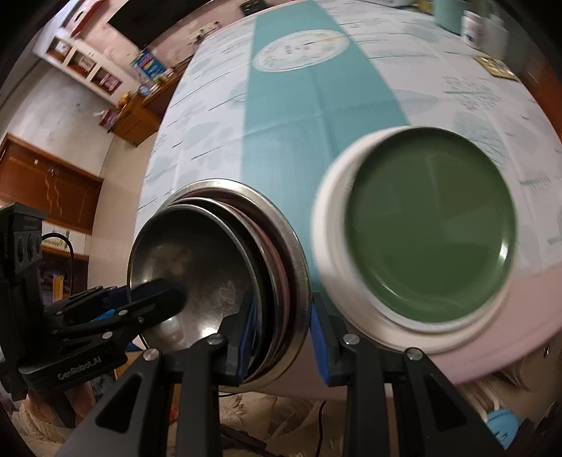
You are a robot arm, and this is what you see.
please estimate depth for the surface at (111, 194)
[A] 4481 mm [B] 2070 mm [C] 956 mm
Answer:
B
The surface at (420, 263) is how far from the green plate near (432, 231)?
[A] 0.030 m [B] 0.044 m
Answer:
A
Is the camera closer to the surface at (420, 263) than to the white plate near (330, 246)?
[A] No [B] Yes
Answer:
B
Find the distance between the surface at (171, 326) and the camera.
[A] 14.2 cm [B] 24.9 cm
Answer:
A
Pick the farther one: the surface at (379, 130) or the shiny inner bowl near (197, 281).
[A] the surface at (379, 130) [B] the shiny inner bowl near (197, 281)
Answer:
A
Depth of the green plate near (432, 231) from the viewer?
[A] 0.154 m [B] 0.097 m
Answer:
A
